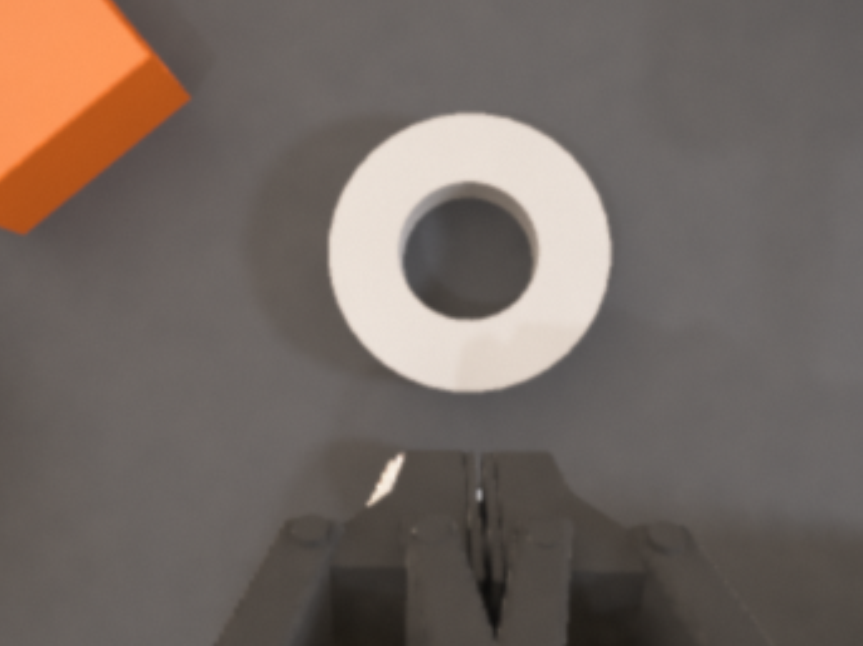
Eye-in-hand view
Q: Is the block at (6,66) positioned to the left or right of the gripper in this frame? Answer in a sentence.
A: The lateral correction needed for the block at (6,66) is to the left.
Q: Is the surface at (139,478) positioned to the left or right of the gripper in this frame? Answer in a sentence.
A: The lateral correction needed for the surface at (139,478) is to the left.
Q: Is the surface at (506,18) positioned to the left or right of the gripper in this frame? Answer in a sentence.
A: The lateral correction needed for the surface at (506,18) is to the right.
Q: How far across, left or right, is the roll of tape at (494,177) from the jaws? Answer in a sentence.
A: The left/right displacement of the roll of tape relative to the tool tip is 0.9 centimeters right.
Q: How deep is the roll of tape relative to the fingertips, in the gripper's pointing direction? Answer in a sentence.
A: Looking down the gripper's axis, the fingertips are behind the roll of tape by 9.4 centimeters.
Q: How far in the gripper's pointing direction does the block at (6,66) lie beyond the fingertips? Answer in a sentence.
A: To be level with the block at (6,66), the gripper must still advance 10.2 centimeters.
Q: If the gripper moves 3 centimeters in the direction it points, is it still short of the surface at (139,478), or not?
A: yep
